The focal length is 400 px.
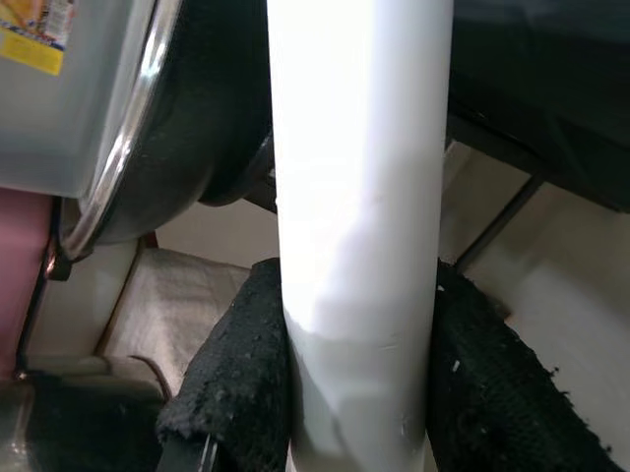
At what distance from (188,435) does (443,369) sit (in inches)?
1.59

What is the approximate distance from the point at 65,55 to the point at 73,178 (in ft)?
0.37

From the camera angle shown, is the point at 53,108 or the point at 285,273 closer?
the point at 285,273

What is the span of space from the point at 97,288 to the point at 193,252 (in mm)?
132

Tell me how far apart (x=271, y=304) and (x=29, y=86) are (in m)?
0.35

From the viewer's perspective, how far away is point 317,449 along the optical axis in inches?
2.79

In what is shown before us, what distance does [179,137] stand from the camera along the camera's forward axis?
0.953 ft

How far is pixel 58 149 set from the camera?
0.35 m

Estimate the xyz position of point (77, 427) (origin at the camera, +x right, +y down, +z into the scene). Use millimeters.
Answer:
(-178, 141, 293)

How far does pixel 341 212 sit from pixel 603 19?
0.360 feet

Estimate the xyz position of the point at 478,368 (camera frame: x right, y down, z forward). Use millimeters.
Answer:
(23, 20, 59)

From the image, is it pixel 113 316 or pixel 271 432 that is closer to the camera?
pixel 271 432

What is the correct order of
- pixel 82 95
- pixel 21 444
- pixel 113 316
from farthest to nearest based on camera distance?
pixel 113 316 → pixel 82 95 → pixel 21 444

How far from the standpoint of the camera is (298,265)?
64 mm

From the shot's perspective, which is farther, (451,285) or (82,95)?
(82,95)

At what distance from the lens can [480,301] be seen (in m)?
0.07

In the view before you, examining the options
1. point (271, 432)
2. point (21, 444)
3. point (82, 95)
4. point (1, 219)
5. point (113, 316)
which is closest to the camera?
point (271, 432)

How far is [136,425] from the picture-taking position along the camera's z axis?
0.31 meters

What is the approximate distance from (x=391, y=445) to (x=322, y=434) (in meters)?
0.01

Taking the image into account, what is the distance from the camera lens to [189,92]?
0.909 feet

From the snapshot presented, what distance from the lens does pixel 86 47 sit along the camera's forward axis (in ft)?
1.02

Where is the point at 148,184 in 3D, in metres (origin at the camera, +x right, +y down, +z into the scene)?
(-0.127, -0.038, 0.297)

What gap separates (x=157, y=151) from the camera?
0.28 meters
